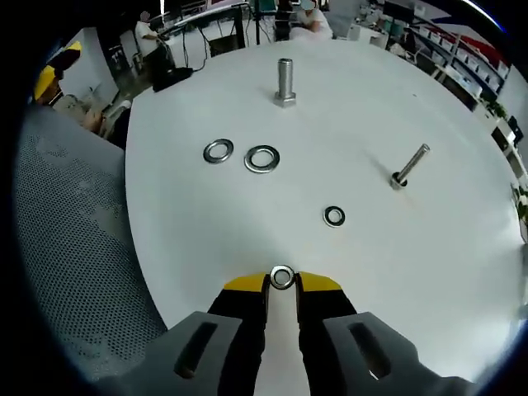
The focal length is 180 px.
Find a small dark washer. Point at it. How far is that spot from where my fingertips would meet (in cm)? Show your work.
Where the fingertips would meet: at (291, 267), depth: about 12.8 cm
Small dark washer: at (333, 216), depth: about 14.4 cm
Ahead = object depth - fingertip depth = 14.4 - 12.8 = 1.6 cm
Right of the fingertips: about 3.7 cm
Down from the fingertips: about -3.8 cm
Straight-line distance = sqrt(ahead^2 + right^2 + down^2) = sqrt(1.6^2 + 3.7^2 + (-3.8)^2) = 5.5 cm
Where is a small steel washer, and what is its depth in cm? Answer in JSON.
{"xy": [281, 277], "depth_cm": 12.2}
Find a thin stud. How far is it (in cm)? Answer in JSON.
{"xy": [410, 165], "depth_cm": 12.7}
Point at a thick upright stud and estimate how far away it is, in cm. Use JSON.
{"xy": [285, 81], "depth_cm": 19.0}
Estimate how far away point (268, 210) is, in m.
0.148
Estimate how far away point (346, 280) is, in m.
0.119
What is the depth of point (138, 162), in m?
0.185
